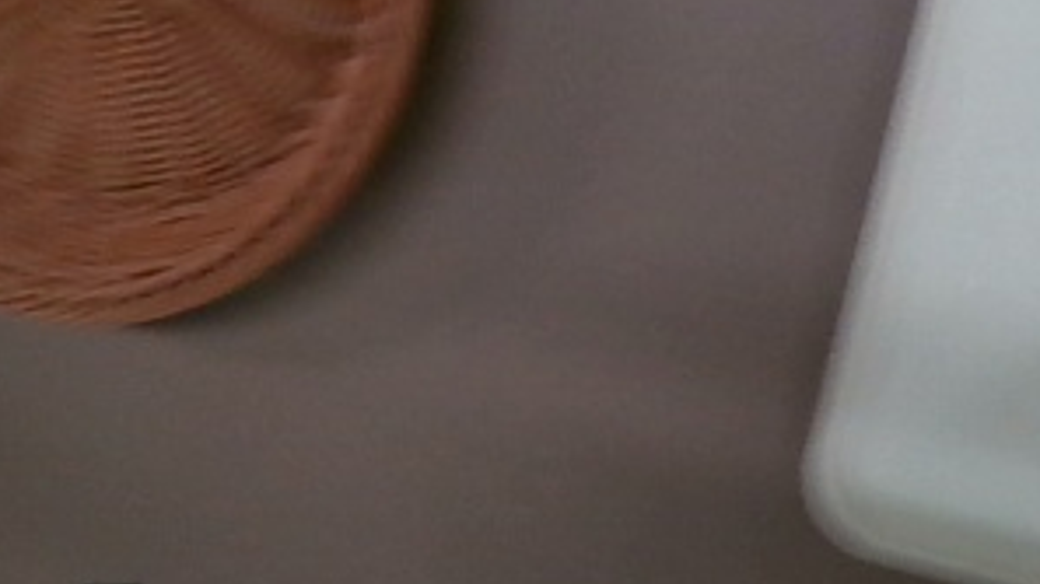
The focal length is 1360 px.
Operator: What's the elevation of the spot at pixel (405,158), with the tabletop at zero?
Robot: 0 millimetres
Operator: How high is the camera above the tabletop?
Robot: 506 millimetres
